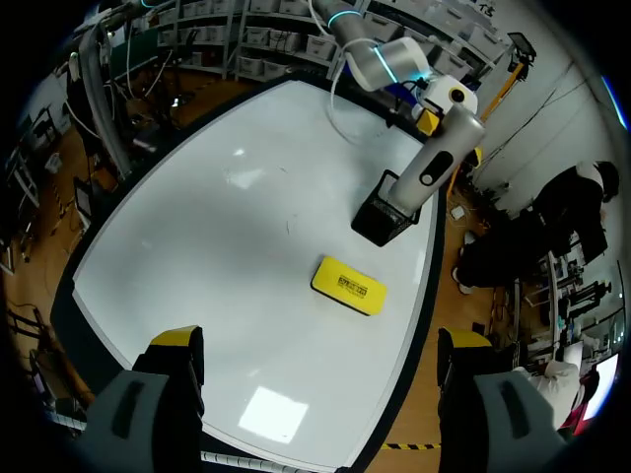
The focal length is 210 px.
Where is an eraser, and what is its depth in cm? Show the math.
Location: (348, 284)
Edges: (341, 304), (358, 271)
Size in the image = sqrt((358 - 341)**2 + (304 - 271)**2) = 37 px
Actual size ~ 5.4 cm
Depth = focal length * actual size / size in the image = 210 * 5.4 / 37 = 30.6 cm
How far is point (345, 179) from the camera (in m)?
0.411
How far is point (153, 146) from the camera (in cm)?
80.2
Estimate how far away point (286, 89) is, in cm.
53.2
